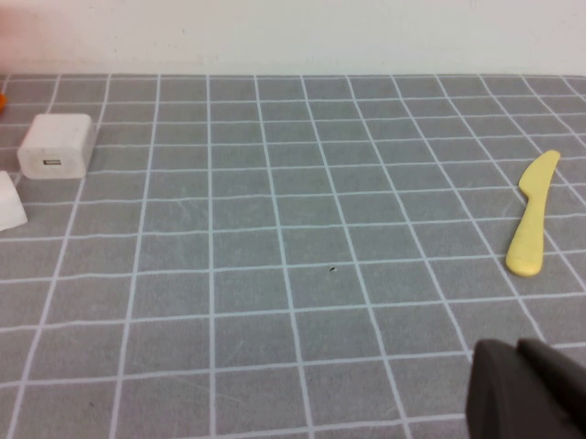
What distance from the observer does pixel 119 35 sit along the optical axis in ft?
1.85

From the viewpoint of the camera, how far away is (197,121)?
1.716 ft

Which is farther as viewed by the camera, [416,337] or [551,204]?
[551,204]

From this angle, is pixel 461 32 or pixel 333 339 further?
pixel 461 32

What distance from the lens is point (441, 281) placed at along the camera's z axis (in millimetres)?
382

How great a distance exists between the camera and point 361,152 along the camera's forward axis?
19.66 inches

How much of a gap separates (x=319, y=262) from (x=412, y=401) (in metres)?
0.12

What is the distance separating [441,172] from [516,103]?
17.4cm

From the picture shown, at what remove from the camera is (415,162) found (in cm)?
49.2

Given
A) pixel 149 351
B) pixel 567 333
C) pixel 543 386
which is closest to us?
pixel 543 386

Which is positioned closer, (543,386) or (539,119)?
(543,386)

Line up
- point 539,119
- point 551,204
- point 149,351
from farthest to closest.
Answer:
point 539,119 > point 551,204 > point 149,351

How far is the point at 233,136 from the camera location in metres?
0.51

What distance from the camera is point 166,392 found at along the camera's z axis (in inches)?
11.86

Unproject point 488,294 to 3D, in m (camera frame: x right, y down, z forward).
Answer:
(0.133, 0.042, 0.377)

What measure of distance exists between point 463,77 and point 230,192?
33.8 centimetres

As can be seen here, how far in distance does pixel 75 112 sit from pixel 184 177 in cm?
14.7

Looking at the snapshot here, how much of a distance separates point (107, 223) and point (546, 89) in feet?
1.62

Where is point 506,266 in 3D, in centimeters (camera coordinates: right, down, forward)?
(15.4, 2.5, 39.9)

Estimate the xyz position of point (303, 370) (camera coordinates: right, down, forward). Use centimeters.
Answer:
(0.7, 8.0, 31.8)

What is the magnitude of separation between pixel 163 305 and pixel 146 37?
0.34 meters

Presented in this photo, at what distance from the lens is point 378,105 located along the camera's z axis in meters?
0.57

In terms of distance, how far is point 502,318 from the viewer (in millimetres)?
361
